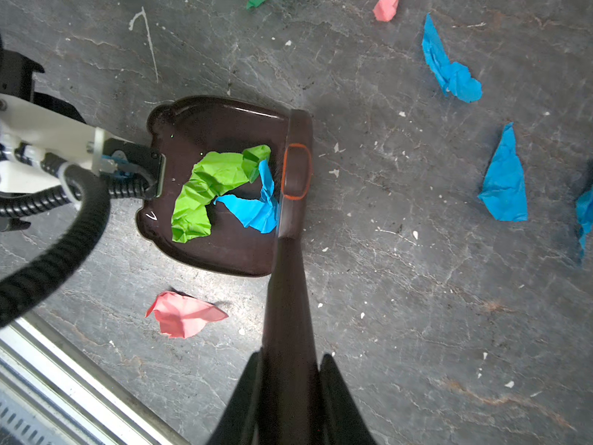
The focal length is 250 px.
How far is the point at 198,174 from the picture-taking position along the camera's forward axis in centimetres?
24.5

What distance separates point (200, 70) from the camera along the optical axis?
10.26 inches

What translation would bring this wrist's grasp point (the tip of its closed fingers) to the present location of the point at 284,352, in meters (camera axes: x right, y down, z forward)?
(-0.001, -0.009, -0.009)

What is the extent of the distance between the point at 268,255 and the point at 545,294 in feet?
1.039

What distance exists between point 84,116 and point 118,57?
70mm

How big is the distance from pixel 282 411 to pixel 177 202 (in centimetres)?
22.5

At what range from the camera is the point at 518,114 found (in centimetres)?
26.8

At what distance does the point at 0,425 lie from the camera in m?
0.303

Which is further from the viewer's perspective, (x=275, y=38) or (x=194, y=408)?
(x=194, y=408)

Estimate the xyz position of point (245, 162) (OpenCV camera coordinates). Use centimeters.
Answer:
(-5.3, -5.6, 25.0)

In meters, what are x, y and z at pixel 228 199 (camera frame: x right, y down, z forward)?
(-0.072, -0.023, 0.261)

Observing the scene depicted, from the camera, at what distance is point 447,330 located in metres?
0.293

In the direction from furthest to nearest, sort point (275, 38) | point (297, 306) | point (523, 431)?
point (523, 431) → point (275, 38) → point (297, 306)

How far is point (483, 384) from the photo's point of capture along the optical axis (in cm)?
30.0

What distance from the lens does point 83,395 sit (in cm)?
30.1

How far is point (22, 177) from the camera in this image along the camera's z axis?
0.144 meters

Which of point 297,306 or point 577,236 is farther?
point 577,236

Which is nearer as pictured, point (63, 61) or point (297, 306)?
point (297, 306)

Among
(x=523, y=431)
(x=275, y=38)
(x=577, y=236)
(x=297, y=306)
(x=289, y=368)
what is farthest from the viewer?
(x=523, y=431)

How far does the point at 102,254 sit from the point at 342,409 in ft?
1.052

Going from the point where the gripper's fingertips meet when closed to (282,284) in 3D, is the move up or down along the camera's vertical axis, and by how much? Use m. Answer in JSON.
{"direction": "up", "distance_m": 0.023}

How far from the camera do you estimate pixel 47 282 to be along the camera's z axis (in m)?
0.070

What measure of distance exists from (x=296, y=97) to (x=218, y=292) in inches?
8.66

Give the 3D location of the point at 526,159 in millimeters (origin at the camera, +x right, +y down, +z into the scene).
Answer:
(246, -63, 273)

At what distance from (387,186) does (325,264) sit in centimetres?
10.6

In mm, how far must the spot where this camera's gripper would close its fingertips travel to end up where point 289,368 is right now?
16

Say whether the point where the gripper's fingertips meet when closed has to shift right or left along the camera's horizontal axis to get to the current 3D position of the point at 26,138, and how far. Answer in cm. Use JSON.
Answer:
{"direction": "left", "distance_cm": 15.3}
